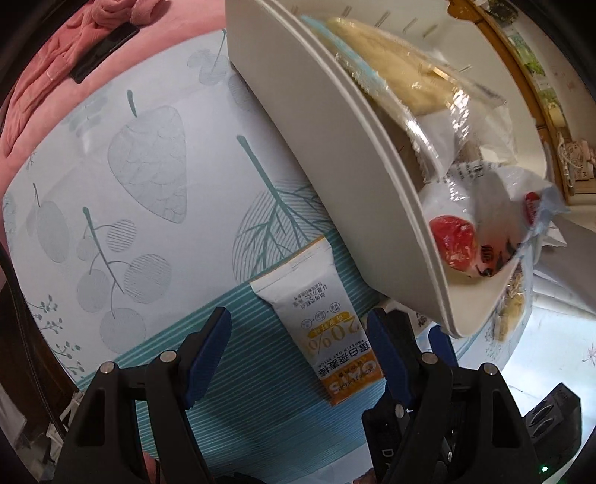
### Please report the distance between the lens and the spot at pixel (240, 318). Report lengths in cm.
Roughly 13.5 centimetres

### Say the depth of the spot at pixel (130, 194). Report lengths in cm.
Roughly 11.2 centimetres

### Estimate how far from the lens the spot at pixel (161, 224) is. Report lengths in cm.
Roughly 12.0 centimetres

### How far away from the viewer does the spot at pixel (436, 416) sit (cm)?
Roughly 4.5 centimetres

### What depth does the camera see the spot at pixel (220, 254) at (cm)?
Roughly 13.1 centimetres

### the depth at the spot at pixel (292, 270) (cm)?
Roughly 14.3 centimetres

